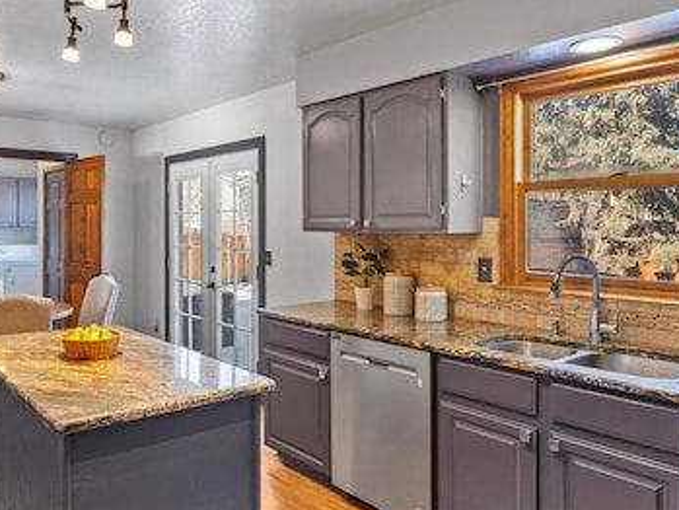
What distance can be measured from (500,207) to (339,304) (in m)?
1.16

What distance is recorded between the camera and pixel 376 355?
2.80 metres

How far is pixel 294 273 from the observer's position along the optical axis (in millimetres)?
4267

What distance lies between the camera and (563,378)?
7.17 ft

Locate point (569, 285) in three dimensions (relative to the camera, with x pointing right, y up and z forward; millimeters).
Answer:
(1011, -134, 2856)

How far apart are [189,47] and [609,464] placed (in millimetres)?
2848

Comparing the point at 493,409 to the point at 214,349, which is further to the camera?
the point at 214,349

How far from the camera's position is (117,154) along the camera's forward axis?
5985 mm

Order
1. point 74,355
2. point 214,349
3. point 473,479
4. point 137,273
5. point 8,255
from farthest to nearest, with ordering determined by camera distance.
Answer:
point 8,255, point 137,273, point 214,349, point 473,479, point 74,355

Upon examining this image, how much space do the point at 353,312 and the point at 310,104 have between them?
4.07 feet

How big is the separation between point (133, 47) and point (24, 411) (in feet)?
7.58

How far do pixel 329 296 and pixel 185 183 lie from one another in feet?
7.14

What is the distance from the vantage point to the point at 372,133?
3222mm

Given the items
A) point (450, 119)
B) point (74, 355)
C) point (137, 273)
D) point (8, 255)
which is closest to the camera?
point (74, 355)

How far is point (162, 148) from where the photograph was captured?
5.66 meters

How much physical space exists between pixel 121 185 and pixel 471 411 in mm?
4700

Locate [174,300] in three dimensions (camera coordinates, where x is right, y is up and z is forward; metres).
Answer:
(-1.59, -0.43, 5.59)

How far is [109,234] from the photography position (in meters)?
5.90

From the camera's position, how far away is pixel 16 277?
755 cm

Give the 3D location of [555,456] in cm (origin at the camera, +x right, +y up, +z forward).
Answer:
(74, -70, 222)

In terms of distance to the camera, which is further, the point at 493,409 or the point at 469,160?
the point at 469,160

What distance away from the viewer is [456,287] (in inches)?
128

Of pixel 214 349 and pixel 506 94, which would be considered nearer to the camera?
pixel 506 94
